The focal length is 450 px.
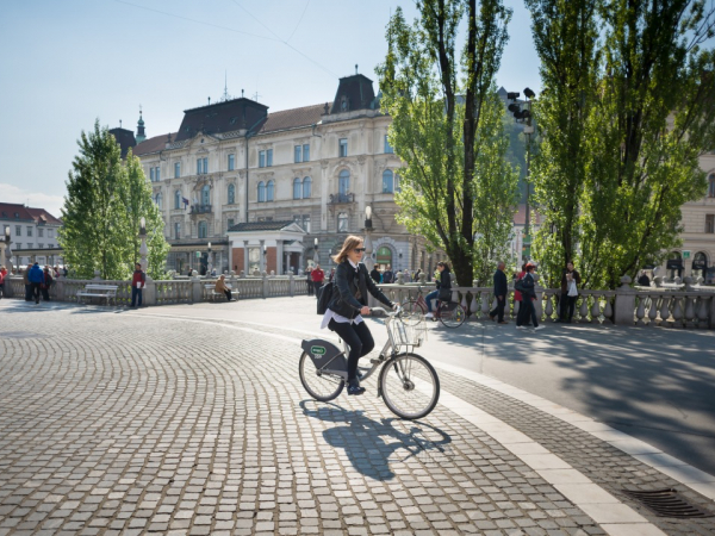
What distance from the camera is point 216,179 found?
55.5 meters

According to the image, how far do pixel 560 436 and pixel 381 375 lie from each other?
1.88 metres

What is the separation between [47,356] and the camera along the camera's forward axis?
771cm

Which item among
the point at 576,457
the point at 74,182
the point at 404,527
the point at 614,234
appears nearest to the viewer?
the point at 404,527

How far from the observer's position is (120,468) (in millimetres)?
3502

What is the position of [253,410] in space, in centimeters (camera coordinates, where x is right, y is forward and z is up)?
(-117, 503, -159)

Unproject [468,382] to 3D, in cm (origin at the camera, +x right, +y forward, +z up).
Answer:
(157, 639, -162)

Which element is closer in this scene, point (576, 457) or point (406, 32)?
point (576, 457)

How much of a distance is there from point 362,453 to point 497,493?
1.17 m

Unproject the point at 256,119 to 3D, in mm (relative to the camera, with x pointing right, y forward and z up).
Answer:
(-12640, 56303, 18621)

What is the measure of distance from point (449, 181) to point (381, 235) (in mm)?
27767

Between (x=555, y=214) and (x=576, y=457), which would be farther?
(x=555, y=214)

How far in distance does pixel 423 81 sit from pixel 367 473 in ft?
46.2

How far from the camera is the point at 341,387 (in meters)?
5.60

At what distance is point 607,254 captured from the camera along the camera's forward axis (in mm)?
13533

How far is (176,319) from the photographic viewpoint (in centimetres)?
1367

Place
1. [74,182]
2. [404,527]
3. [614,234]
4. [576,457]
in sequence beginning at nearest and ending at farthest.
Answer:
[404,527] < [576,457] < [614,234] < [74,182]

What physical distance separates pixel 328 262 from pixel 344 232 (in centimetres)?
358

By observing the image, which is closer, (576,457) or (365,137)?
(576,457)

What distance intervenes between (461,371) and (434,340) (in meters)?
2.99

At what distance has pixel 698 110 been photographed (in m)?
14.2

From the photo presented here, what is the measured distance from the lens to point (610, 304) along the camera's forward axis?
1330cm

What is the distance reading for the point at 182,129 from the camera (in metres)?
60.6
